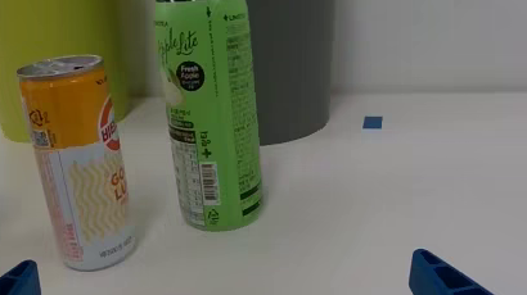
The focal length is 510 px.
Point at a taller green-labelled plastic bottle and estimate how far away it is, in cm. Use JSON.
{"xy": [202, 30], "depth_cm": 31.1}
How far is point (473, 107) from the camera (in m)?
0.549
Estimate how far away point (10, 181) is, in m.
0.483
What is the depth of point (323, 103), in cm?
52.7
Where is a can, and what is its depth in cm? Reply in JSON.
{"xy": [72, 125], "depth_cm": 29.5}
